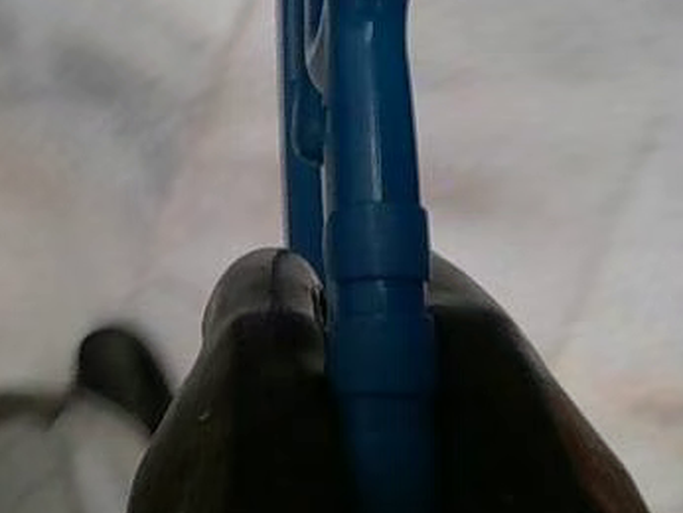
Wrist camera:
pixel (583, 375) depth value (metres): 0.654
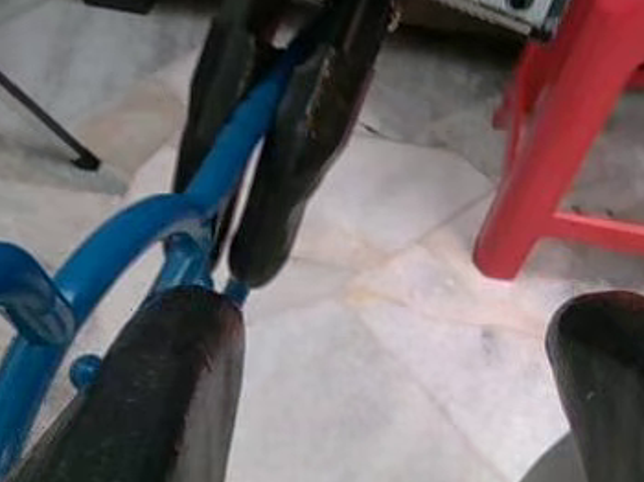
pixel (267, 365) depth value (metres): 0.892
